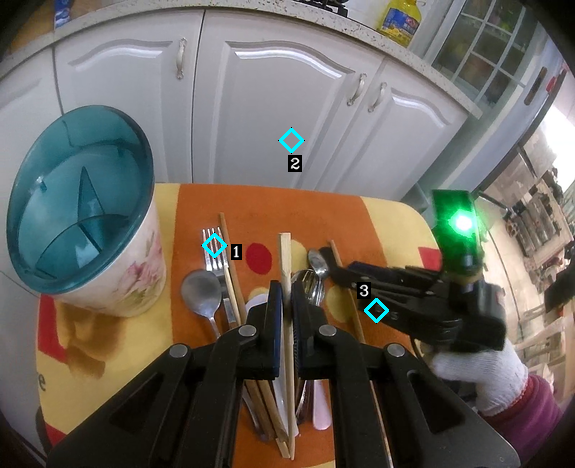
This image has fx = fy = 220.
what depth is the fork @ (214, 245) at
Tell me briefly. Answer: I'd say 21.5 cm.
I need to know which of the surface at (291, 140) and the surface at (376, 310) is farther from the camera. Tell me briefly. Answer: The surface at (291, 140) sits farther back.
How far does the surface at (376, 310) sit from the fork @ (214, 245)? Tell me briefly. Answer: It's about 16.1 cm.
